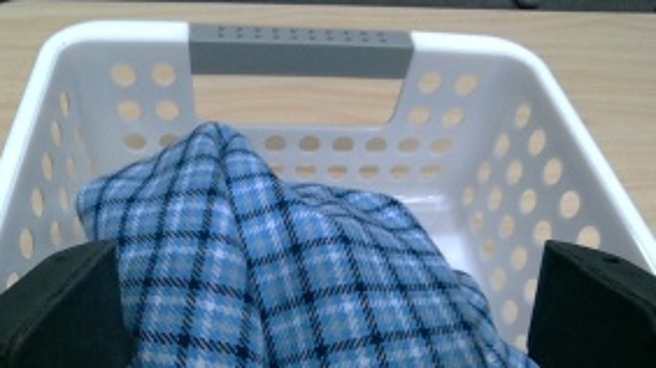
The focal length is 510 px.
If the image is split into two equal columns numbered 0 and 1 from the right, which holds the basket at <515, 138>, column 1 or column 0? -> Column 0.
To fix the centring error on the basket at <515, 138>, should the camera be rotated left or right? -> Right.
